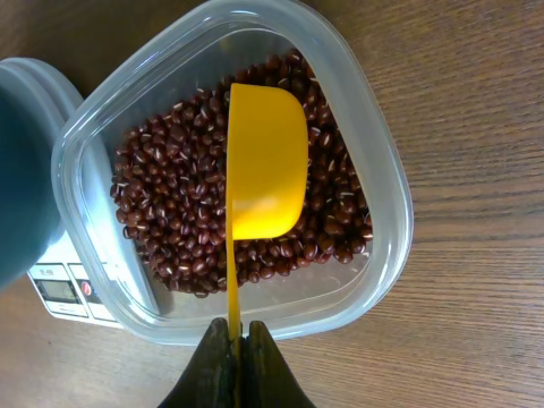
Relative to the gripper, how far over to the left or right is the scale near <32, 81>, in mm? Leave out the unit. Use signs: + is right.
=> -144
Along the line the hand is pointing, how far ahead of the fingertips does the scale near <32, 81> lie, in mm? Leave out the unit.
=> 185
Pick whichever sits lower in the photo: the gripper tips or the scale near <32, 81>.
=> the gripper tips
